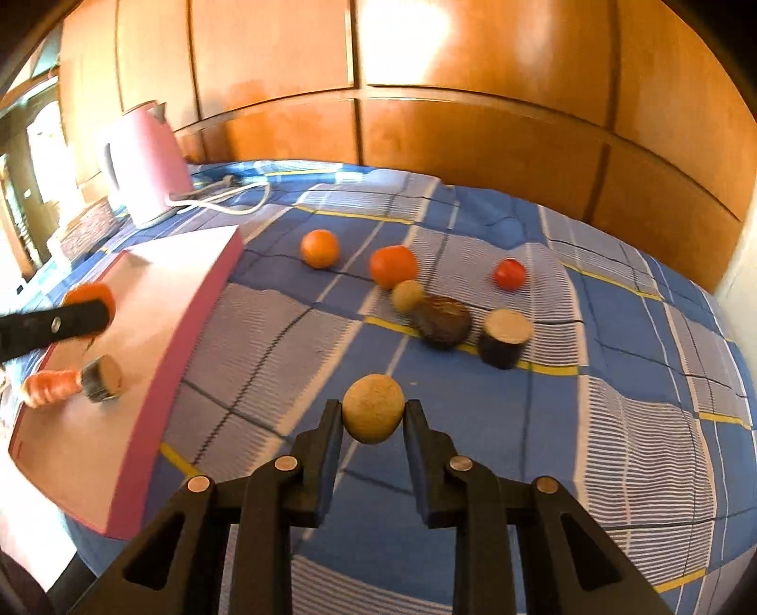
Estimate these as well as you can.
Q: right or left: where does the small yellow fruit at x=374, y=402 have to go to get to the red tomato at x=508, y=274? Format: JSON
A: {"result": "right"}
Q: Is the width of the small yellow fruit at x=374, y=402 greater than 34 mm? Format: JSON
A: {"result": false}
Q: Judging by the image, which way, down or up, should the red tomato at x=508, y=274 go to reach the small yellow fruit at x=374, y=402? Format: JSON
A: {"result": "down"}
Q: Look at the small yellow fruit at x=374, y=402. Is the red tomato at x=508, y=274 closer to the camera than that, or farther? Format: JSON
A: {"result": "farther"}
